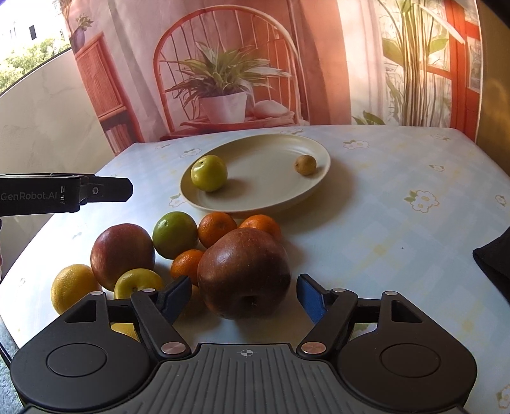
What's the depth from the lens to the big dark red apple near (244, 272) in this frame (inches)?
Somewhere near 4.9 in.
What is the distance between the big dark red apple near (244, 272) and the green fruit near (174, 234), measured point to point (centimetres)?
Around 10.9 cm, point to point.
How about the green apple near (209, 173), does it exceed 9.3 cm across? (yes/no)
no
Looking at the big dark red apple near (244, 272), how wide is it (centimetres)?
5.4 cm
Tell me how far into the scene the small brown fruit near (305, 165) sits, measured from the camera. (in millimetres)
278 mm.
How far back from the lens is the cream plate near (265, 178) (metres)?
The depth is 0.305 m.
